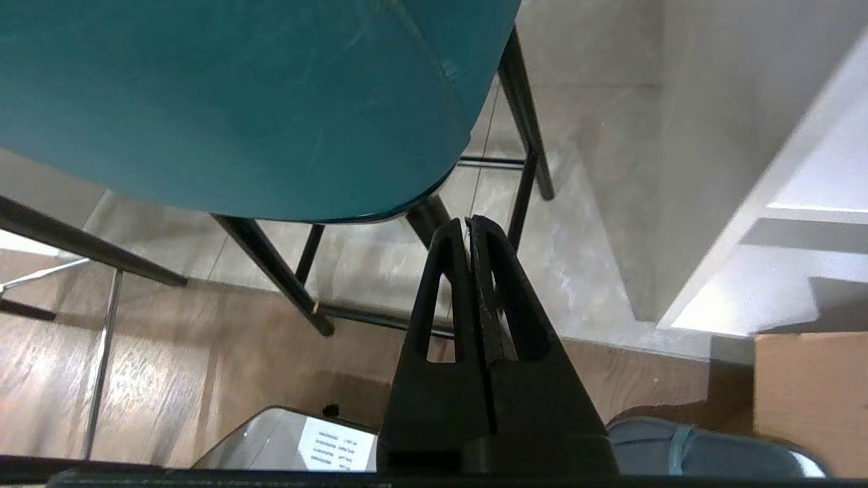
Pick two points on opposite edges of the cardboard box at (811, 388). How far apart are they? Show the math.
Actual size ≈ 13.7 cm
Edges: (811, 333), (811, 455)
Size in pixels = 455 - 333 = 122 px
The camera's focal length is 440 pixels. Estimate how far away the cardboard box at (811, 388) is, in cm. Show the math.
Distance = focal length × actual size / size in pixels = 440 × 13.7 / 122 = 49.4 cm
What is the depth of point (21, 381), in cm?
102.7
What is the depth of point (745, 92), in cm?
33.7
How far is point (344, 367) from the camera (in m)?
0.857
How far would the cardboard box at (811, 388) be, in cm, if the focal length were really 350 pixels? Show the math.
Distance = focal length × actual size / size in pixels = 350 × 13.7 / 122 = 39.3 cm
